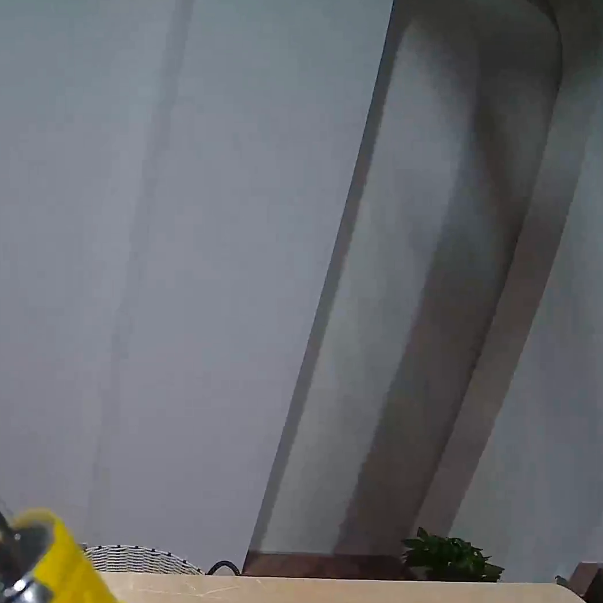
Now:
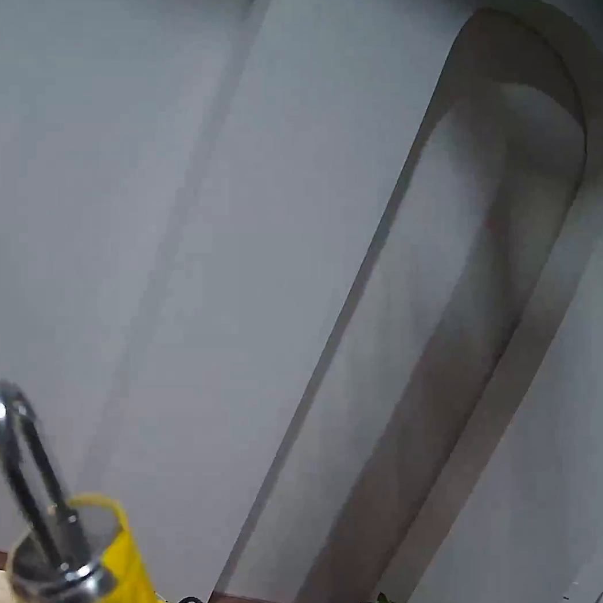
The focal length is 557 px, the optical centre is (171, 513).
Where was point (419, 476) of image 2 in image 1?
[444, 402]
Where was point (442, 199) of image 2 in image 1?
[422, 112]
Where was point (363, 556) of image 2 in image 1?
[396, 493]
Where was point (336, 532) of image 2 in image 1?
[365, 472]
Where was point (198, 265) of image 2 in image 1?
[178, 220]
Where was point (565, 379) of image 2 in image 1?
[579, 279]
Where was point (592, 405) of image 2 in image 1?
out of view
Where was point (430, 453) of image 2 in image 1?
[451, 377]
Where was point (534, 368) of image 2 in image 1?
[546, 272]
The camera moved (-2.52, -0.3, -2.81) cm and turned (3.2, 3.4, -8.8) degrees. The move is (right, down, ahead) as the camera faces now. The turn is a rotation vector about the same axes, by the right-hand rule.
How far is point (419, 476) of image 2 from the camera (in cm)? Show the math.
In image 1: (444, 402)
Lens distortion: too large to triangulate
Estimated depth ≈ 208.7 cm
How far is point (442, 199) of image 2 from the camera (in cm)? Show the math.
In image 1: (422, 112)
Lens distortion: too large to triangulate
Estimated depth ≈ 162.9 cm
